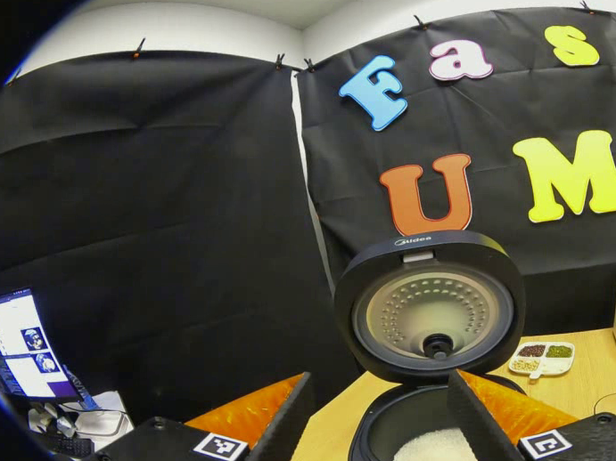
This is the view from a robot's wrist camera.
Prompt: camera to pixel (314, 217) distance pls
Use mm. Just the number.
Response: 1127

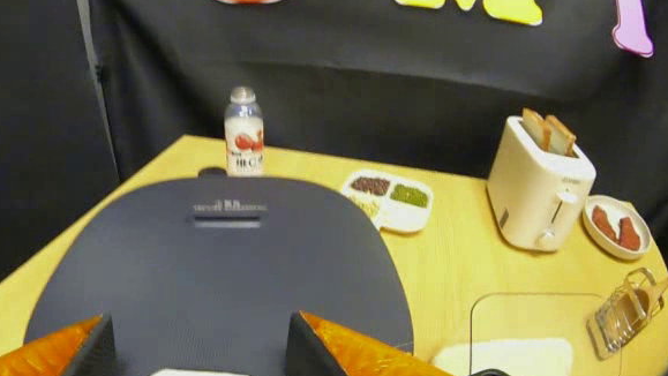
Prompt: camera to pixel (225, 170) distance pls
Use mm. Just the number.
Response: 630

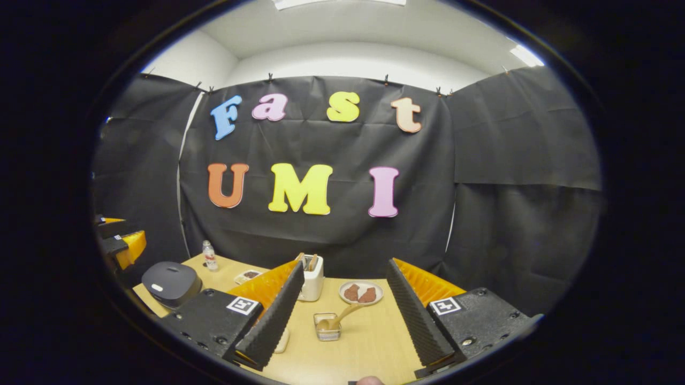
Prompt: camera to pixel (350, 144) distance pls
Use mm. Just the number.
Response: 974

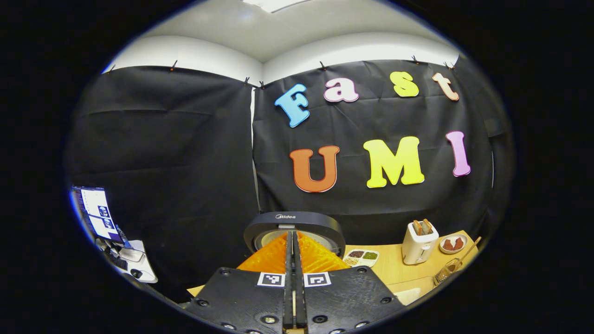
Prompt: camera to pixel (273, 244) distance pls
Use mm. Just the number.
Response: 115

